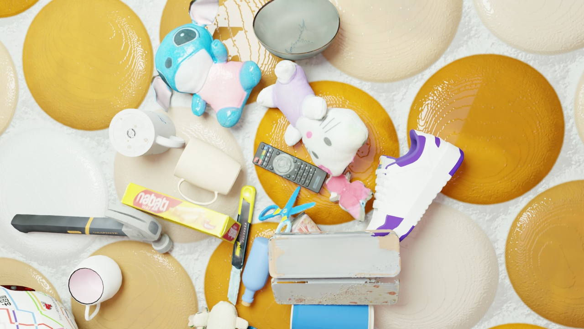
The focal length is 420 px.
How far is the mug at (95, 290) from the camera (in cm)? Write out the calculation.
Endpoints: (114, 260), (76, 301)
True size ~ 10.8 cm
Apparent size = sqrt((114 - 76)**2 + (301 - 260)**2) = 56 px
Depth = focal length * true size / apparent size = 420 * 10.8 / 56 = 81.0 cm
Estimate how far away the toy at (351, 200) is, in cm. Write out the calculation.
Endpoints: (325, 183), (365, 212)
True size ~ 9.0 cm
Apparent size = sqrt((365 - 325)**2 + (212 - 183)**2) = 49 px
Depth = focal length * true size / apparent size = 420 * 9.0 / 49 = 77.1 cm
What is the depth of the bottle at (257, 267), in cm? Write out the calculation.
Endpoints: (267, 238), (245, 305)
True size ~ 13.4 cm
Apparent size = sqrt((267 - 245)**2 + (305 - 238)**2) = 71 px
Depth = focal length * true size / apparent size = 420 * 13.4 / 71 = 79.3 cm
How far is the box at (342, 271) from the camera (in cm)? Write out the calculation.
Endpoints: (268, 266), (400, 266)
True size ~ 22.2 cm
Apparent size = 400 - 268 = 132 px
Depth = focal length * true size / apparent size = 420 * 22.2 / 132 = 70.6 cm
